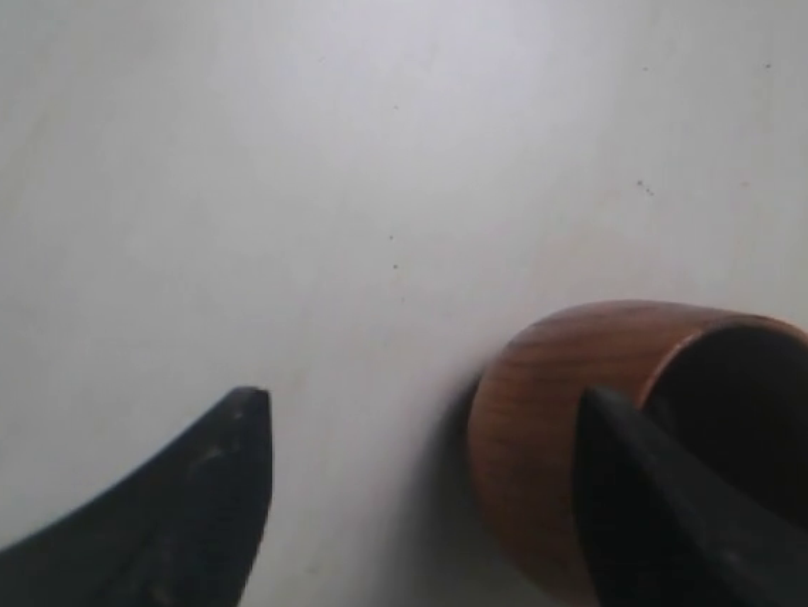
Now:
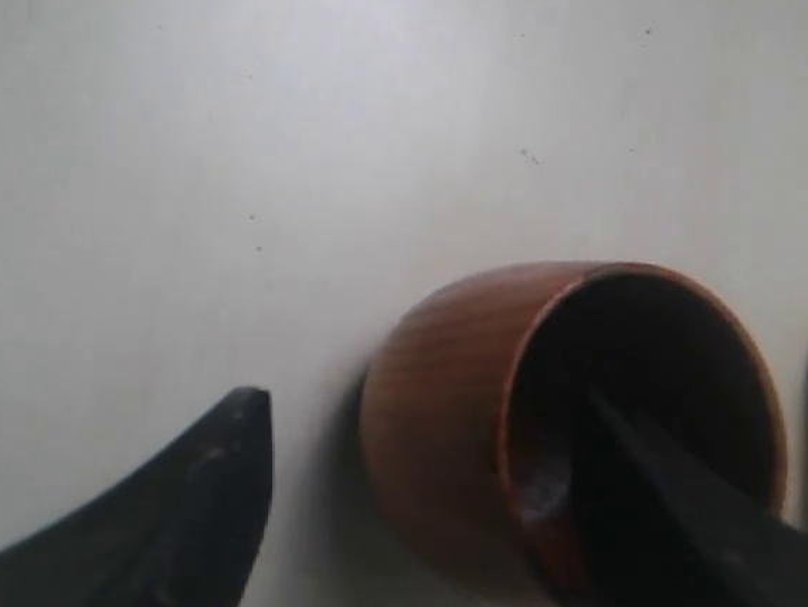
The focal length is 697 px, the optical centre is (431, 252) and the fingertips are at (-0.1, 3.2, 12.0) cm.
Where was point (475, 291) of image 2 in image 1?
[588, 330]
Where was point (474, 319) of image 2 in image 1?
[588, 360]
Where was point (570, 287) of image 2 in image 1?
[689, 339]
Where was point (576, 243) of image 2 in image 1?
[684, 274]
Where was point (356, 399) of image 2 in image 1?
[465, 406]
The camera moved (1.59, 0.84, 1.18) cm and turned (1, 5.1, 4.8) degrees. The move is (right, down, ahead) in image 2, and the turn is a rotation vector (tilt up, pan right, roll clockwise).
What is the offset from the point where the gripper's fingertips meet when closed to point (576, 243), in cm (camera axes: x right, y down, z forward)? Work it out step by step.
Match in image 1: (684, 274)
Lens distortion: small
Corrected for the turn = (684, 274) rotated by (-1, -5.1, -4.8) degrees = (617, 267)
Shift in x = 617 - 576 = 41 px
Pixels from centre = 617 - 431 = 186 px
Depth = (focal length * move right - pixels from centre * move ahead) / shift = (697 * 1.59 - 186 * 1.18) / 41 = (1108.23 - 219.48) / 41 = 888.75 / 41 = 21.7 cm
Right of the camera = (x - centre x) * depth / focal length = (576 - 431) * 21.7 / 697 = 4.5 cm
Down from the camera = (y - centre y) * depth / focal length = (243 - 252) * 21.7 / 697 = -0.3 cm
From the fingertips = (right, down, depth) - fingertips = (4.5, -0.3, 21.7) - (-0.1, 3.2, 12.0) = (4.6, -3.5, 9.7) cm
Between the fingers? no
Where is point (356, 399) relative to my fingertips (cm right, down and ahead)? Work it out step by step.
Match in image 1: (465, 406)
Lens distortion: small
Corrected for the turn = (465, 406) rotated by (-1, -5.1, -4.8) degrees = (416, 418)
Shift in x = 416 - 356 = 60 px
Pixels from centre = 416 - 431 = -15 px
Depth = (focal length * move right - pixels from centre * move ahead) / shift = (697 * 1.59 - (-15) * 1.18) / 60 = (1108.23 - (-17.7)) / 60 = 1125.93 / 60 = 18.8 cm
Right of the camera = (x - centre x) * depth / focal length = (356 - 431) * 18.8 / 697 = -2.0 cm
Down from the camera = (y - centre y) * depth / focal length = (399 - 252) * 18.8 / 697 = 4.0 cm
From the fingertips = (right, down, depth) - fingertips = (-2.0, 4.0, 18.8) - (-0.1, 3.2, 12.0) = (-1.9, 0.8, 6.8) cm
Between the fingers? no
